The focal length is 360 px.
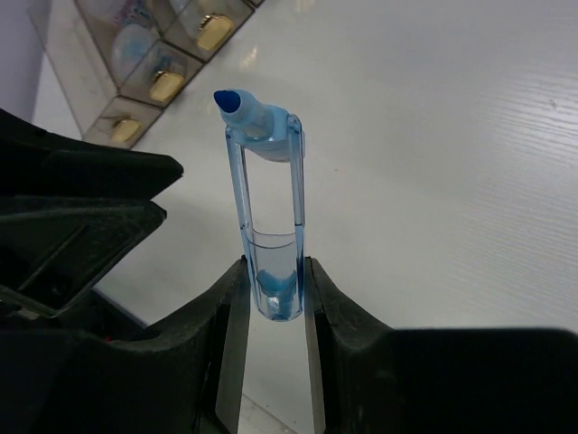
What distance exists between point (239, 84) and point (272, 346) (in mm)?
273

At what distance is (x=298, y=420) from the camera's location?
1.160 feet

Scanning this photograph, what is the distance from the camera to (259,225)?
366 mm

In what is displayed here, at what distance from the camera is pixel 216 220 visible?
1.289 feet

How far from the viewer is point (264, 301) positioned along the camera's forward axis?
146 millimetres

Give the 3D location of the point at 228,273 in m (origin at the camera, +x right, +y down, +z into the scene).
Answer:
(-0.021, 0.018, 0.122)

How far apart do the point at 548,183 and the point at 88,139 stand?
44.2cm

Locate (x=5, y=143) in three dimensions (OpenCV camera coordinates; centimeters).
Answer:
(-14.9, -4.0, 18.5)

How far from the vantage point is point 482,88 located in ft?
0.879

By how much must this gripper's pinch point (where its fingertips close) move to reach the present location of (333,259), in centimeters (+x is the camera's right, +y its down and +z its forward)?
(4.5, 1.7, 18.1)

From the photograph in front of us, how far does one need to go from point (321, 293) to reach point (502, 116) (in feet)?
0.785

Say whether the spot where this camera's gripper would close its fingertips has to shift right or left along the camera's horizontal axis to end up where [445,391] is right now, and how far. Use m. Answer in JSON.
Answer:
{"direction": "right", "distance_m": 0.019}

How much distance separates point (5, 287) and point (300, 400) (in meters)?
0.275

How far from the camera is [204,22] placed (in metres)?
0.334

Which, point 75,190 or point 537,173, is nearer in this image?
point 75,190

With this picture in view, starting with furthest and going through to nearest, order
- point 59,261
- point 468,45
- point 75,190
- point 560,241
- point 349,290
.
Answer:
point 349,290
point 468,45
point 560,241
point 75,190
point 59,261

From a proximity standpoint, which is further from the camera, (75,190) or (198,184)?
(198,184)

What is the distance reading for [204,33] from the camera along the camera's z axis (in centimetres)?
33.5

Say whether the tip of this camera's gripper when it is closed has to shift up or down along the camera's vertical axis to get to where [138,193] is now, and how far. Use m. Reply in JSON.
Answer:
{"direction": "up", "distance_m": 0.034}

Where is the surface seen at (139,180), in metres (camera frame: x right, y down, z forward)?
(-0.086, -0.022, 0.202)

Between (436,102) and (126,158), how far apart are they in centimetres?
23.3

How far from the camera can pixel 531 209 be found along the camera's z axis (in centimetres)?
25.6

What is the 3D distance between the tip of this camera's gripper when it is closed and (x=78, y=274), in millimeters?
112

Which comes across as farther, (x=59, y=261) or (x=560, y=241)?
(x=560, y=241)

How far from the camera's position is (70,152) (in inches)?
7.63

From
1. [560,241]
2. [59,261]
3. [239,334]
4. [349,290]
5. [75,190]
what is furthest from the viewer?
[349,290]

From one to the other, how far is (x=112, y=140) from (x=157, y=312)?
215mm
